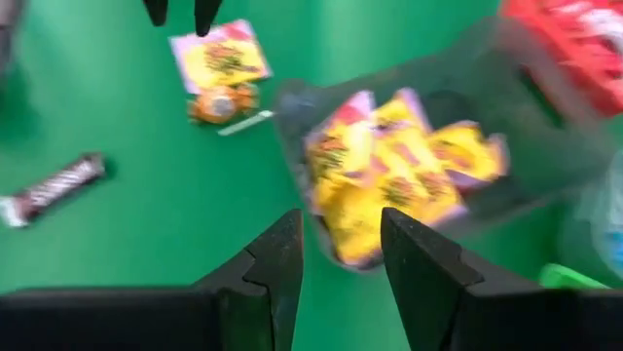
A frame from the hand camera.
From where the picture was taken, the yellow packet at (219, 58) is about 31.8 cm away.
The point at (283, 149) appears at a camera distance of 28.9 cm.
Relative to the camera, the point at (392, 27) sits at a depth of 33.7 cm.
Looking through the camera, the point at (523, 253) is about 25.3 cm away.
The z-distance from the camera to the point at (342, 189) is 23.4 cm.
The point at (158, 259) sits 25.7 cm from the camera.
